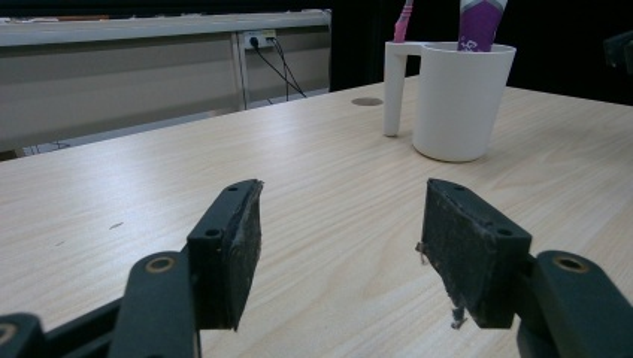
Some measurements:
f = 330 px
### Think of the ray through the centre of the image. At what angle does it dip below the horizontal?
About 29°.

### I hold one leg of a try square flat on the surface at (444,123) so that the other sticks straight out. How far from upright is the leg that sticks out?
About 88°.

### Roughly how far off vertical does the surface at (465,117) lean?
About 2°.

